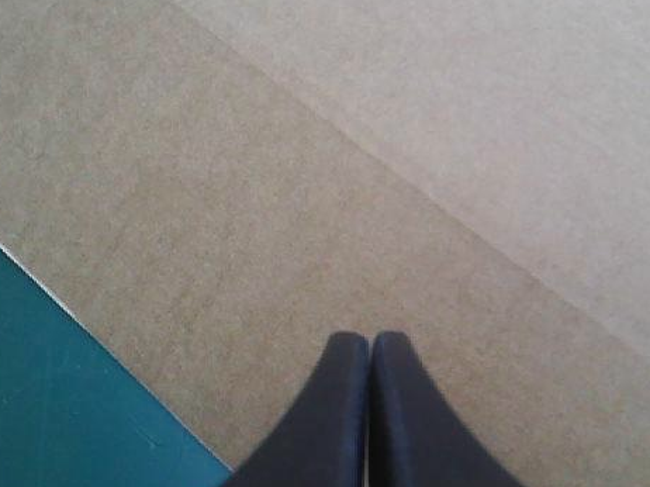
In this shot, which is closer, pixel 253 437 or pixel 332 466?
pixel 332 466

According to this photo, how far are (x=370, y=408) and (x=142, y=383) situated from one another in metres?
0.13

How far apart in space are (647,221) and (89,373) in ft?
0.59

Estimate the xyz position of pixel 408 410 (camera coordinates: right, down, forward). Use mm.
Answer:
(11, 22, 92)

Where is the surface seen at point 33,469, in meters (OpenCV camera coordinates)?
(-0.087, 0.067, 0.220)

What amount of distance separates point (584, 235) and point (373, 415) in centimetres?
13.7

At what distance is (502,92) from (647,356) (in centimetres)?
9.4

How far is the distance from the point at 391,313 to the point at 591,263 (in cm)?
6.3

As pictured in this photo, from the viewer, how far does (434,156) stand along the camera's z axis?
0.22m

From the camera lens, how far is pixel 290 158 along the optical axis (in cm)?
22.7

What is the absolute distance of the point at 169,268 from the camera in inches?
8.82

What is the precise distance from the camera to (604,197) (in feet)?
0.71

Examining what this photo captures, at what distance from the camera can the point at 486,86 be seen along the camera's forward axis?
0.749 ft

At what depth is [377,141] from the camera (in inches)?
8.93

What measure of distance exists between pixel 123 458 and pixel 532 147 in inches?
6.28

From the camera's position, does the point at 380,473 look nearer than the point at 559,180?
Yes

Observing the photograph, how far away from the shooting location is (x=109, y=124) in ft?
0.78

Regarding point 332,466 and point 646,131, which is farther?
point 646,131

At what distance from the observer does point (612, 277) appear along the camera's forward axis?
210mm

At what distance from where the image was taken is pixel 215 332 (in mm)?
217

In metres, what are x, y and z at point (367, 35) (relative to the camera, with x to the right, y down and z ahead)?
(0.015, -0.072, 0.237)
